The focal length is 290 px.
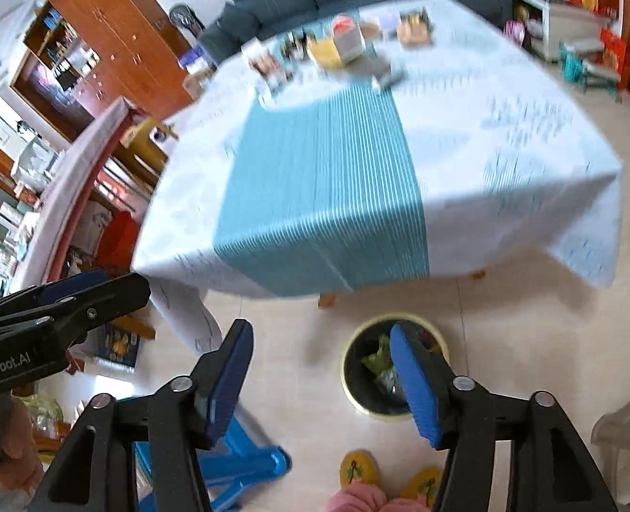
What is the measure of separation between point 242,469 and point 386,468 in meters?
0.420

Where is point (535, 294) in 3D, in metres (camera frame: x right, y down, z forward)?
(0.675, 0.117, 0.699)

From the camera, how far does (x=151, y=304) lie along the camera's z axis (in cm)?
136.1

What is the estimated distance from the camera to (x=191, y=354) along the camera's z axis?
1121 millimetres

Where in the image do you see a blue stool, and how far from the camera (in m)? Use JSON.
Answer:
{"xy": [241, 457], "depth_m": 0.709}

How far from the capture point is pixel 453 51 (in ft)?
1.077

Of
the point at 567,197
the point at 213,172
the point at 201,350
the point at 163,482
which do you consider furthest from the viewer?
the point at 201,350

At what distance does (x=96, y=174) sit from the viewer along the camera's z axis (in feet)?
3.194

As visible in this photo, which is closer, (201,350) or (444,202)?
(444,202)

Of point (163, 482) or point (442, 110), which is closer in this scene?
point (163, 482)

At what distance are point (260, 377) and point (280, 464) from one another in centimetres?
31.8

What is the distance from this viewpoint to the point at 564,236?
0.884ft

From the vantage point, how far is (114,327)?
46.21 inches

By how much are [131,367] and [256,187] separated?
144.3 cm

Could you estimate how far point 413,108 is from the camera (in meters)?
0.298

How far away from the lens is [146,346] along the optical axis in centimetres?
125.5

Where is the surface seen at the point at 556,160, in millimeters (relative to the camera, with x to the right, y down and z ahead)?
(235, -94, 200)

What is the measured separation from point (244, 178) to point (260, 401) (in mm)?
821
